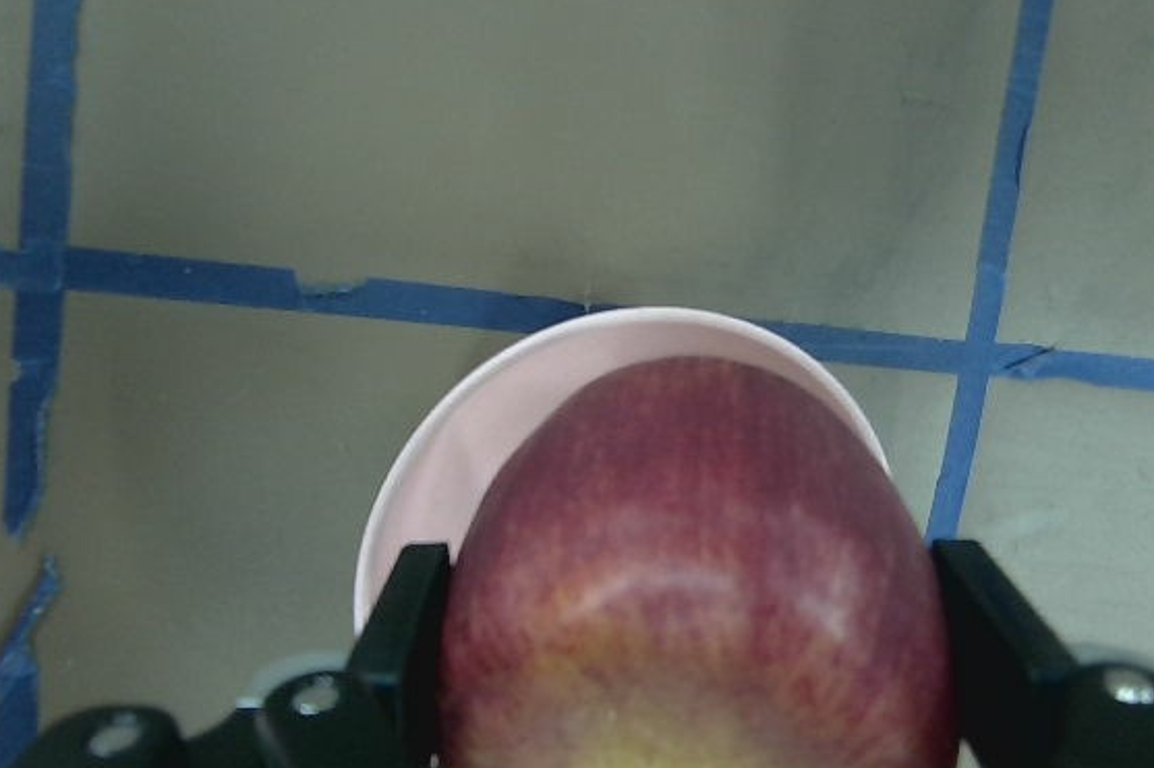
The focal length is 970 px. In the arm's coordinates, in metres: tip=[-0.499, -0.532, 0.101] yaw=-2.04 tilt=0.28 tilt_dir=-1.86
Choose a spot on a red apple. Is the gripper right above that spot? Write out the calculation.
Red apple: pixel (695, 636)
Spot straight below the gripper: (687, 587)
Offset right in the picture ≈ -0.014 m
Offset up in the picture ≈ 0.012 m (measured in the arm's xy plane; from this camera angle, the point appears below the landing spot)
Picture right, in the arm's axes = (cos(yaw), sin(yaw)) = (cos(-2.04), sin(-2.04)) = (-0.452, -0.892)
Picture up, in the arm's axes = (-sin(yaw), cos(yaw)) = (0.892, -0.452)
Move = offset right × picture right + offset up × picture up = -0.014 × (-0.452, -0.892) + 0.012 × (0.892, -0.452) = (0.017, 0.007) m
Goal = tip + move = (-0.499, -0.532) + (0.017, 0.007) = (-0.482, -0.525) m
Length of the move = √(0.017² + 0.007²) = 0.018 m
Lined up (within 0.02 m)? 0.018 < 0.02, so yes
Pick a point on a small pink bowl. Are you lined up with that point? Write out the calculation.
Small pink bowl: pixel (438, 481)
Spot straight below the gripper: (687, 587)
Offset right in the picture ≈ -0.037 m
Offset up in the picture ≈ 0.009 m
Picture right, in the arm's axes = (cos(yaw), sin(yaw)) = (cos(-2.04), sin(-2.04)) = (-0.452, -0.892)
Picture up, in the arm's axes = (-sin(yaw), cos(yaw)) = (0.892, -0.452)
Move = offset right × picture right + offset up × picture up = -0.037 × (-0.452, -0.892) + 0.009 × (0.892, -0.452) = (0.025, 0.029) m
Goal = tip + move = (-0.499, -0.532) + (0.025, 0.029) = (-0.474, -0.503) m
Length of the move = √(0.025² + 0.029²) = 0.038 m
Lined up (within 0.02 m)? 0.038 ≥ 0.02, so no
